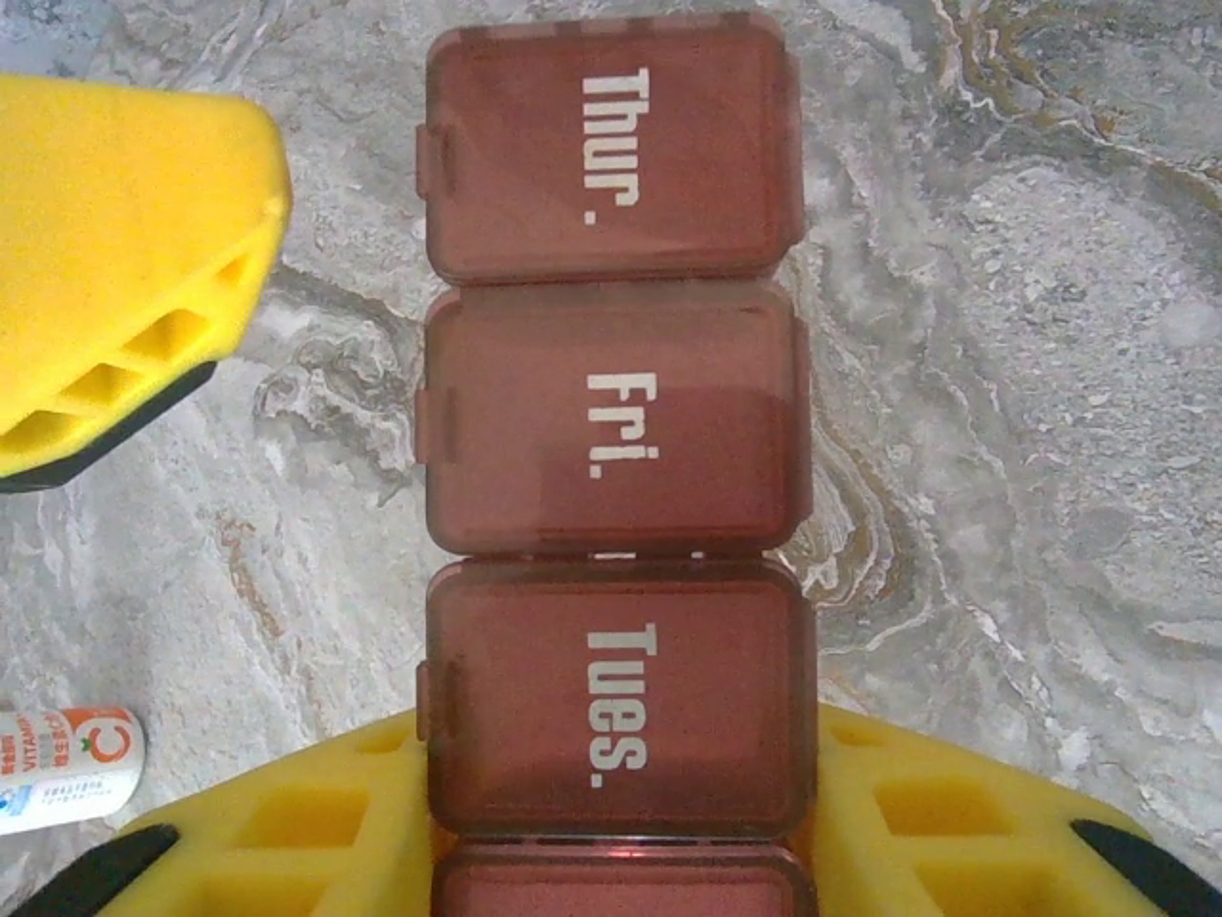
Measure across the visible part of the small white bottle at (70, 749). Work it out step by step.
True size ≈ 4.3 cm
Opposite edges: (69, 709), (73, 821)
Size in the image = √((73 − 69)² + (821 − 709)²) = 112 px
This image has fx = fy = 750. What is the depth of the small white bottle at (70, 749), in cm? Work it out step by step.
Depth = focal length × true size ÷ size in the image = 750 × 4.3 ÷ 112 = 28.8 cm
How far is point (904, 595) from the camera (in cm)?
19.5
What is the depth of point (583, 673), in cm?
7.4
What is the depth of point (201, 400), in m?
0.35
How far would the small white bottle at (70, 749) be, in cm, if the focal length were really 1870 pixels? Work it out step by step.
Depth = focal length × true size ÷ size in the image = 1870 × 4.3 ÷ 112 = 71.8 cm
